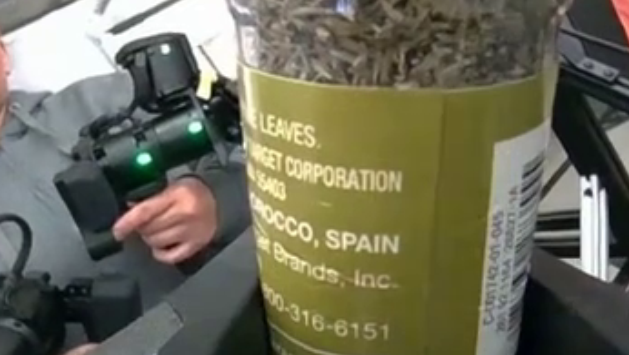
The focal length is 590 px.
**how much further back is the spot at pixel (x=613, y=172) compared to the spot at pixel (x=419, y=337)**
20.1 in

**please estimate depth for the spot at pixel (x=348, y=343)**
3.1 in

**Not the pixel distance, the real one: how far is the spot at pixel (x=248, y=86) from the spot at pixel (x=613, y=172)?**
23.5 in

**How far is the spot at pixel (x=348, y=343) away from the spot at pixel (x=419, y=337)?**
0.4 in

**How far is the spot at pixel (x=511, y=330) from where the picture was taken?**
3.3 in

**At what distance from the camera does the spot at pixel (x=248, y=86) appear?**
3.0 in

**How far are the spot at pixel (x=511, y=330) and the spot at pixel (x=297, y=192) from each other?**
1.4 in

